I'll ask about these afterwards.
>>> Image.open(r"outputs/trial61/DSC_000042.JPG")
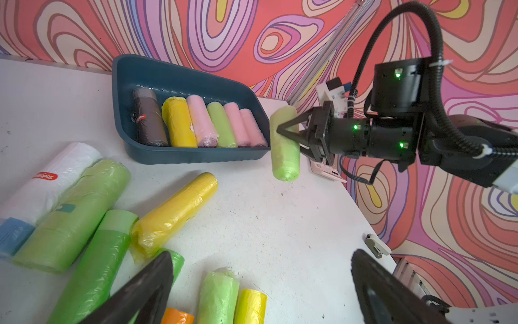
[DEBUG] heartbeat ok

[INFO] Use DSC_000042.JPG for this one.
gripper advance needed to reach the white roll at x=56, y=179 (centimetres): 14
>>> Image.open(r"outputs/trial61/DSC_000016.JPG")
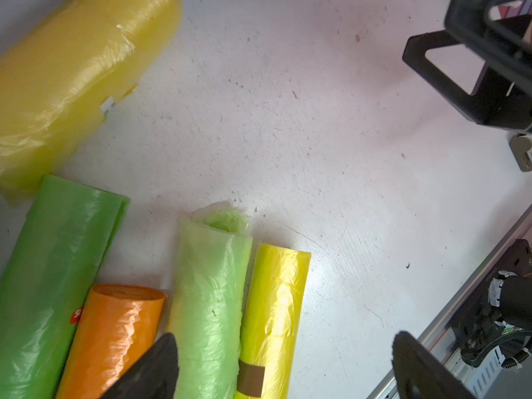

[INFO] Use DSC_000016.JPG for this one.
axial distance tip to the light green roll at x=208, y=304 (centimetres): 5
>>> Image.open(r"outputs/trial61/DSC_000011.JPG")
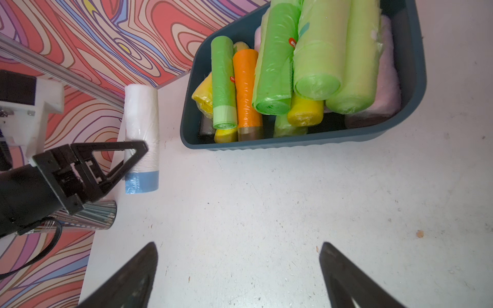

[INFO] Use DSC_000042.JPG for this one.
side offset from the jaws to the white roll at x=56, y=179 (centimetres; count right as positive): -27
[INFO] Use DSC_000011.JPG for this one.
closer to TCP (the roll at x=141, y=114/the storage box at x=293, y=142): storage box
